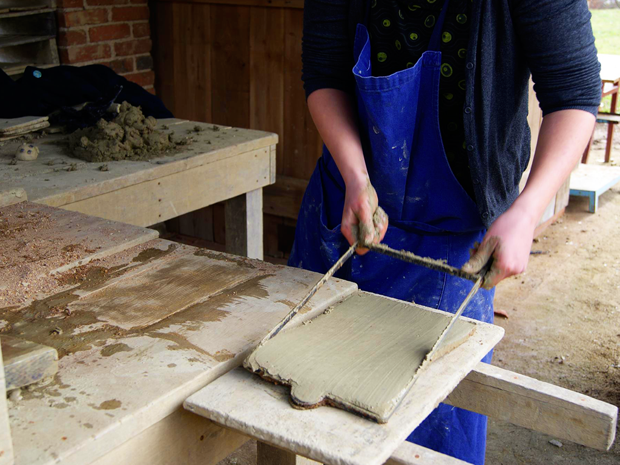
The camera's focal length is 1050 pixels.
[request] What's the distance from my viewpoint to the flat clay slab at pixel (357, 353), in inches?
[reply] Roughly 63.1 in
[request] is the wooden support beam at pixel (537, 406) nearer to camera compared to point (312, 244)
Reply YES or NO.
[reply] YES
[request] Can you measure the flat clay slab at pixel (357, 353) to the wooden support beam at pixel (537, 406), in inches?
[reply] Roughly 12.0 in
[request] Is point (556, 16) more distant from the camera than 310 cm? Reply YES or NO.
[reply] NO
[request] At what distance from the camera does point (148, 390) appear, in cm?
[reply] Roughly 149.1 cm
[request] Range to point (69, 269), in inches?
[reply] Roughly 72.5 in
